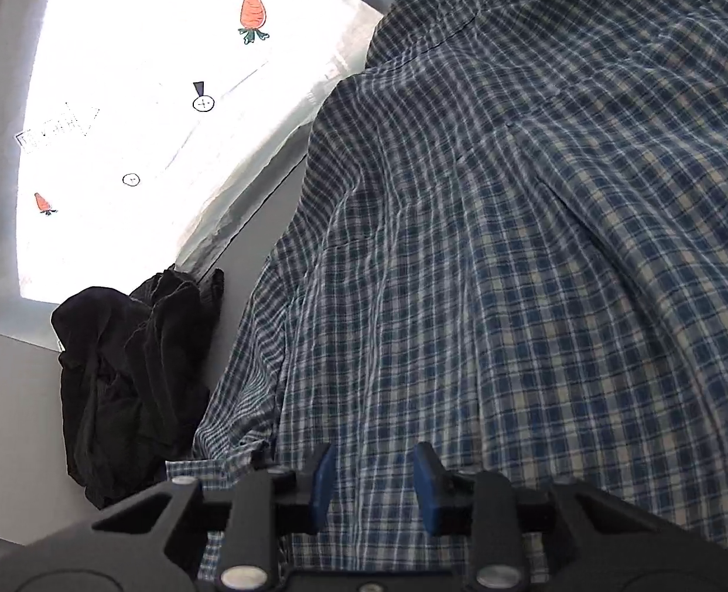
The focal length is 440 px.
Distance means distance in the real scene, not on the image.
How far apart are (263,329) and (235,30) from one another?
0.310 metres

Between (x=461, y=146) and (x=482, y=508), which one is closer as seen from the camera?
(x=482, y=508)

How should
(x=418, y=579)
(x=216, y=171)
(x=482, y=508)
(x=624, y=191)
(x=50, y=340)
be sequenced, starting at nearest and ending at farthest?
(x=418, y=579) < (x=482, y=508) < (x=624, y=191) < (x=216, y=171) < (x=50, y=340)

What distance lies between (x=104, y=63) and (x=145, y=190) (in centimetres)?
23.6

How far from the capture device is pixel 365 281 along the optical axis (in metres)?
0.278

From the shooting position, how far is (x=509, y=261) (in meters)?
0.178

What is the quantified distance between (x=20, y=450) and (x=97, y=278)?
1.199 feet

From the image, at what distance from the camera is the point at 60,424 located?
25.50 inches

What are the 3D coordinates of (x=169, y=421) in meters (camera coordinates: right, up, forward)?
(-0.236, -0.145, 0.474)

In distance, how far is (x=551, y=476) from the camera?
12.7 centimetres

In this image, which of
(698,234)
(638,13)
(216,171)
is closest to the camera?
(698,234)

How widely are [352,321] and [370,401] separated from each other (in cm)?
6.7

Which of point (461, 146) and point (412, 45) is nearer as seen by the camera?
point (461, 146)

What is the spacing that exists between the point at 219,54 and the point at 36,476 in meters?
0.748

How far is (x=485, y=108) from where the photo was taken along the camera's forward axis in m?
0.225

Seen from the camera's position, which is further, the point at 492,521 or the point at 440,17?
the point at 440,17

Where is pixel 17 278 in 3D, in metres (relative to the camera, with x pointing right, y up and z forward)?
(-0.678, 0.056, 0.655)

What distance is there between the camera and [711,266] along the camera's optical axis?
107 millimetres

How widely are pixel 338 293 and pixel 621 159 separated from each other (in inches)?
7.41

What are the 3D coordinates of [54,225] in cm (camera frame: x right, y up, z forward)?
(-53.7, 13.9, 61.5)

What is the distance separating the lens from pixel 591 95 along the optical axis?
17.8cm

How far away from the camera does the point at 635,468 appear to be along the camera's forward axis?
0.370 ft

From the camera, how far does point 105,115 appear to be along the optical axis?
453 millimetres
